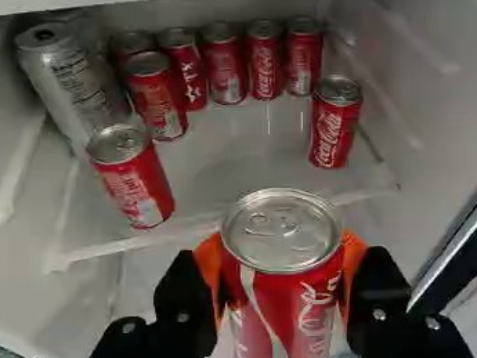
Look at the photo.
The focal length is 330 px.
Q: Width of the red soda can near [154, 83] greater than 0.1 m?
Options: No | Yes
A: No
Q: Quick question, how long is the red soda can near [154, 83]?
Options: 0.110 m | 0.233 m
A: 0.110 m
